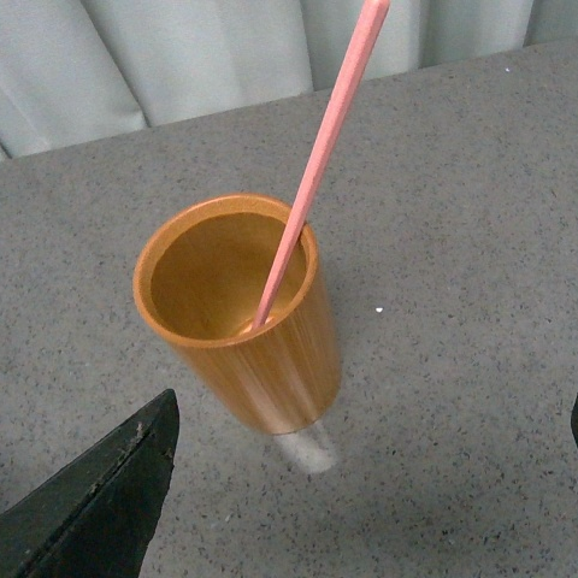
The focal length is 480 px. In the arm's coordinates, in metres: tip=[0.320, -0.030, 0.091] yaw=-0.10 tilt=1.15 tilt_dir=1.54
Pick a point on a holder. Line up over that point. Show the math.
Holder: pixel (242, 312)
Going straight down, the gripper lands at: (392, 546)
Error right in the picture ≈ -0.079 m
Error up in the picture ≈ 0.115 m
Picture right, in the arm's axes = (cos(yaw), sin(yaw)) = (cos(-0.10), sin(-0.10)) = (0.995, -0.100)
Picture up, in the arm's axes = (-sin(yaw), cos(yaw)) = (0.100, 0.995)
Move = error right · picture right + error up · picture up = -0.079 · (0.995, -0.100) + 0.115 · (0.100, 0.995) = (-0.067, 0.122) m
Target = tip + move = (0.320, -0.030) + (-0.067, 0.122) = (0.253, 0.092) m
Length of the move = √((-0.067)² + 0.122²) = 0.139 m
Lined up before moving (within 0.02 m)? 0.139 ≥ 0.02, so no
